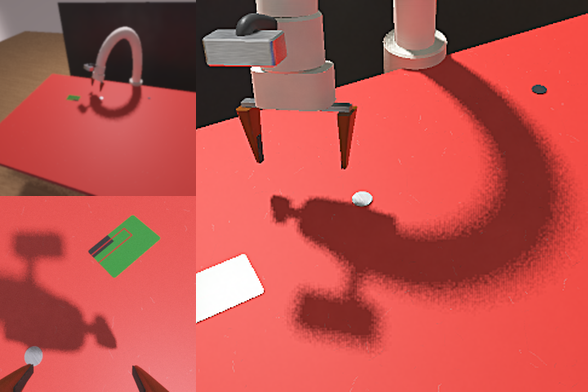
the card located at (123, 245) depth (from camera): 19.7 centimeters
point (56, 306) distance to camera: 18.2 centimeters
depth at the coin located at (33, 355): 16.6 centimeters
viewer distance to point (23, 256): 20.1 centimeters
Distance (point (194, 266), the coin located at (33, 355)): 22.5 centimeters
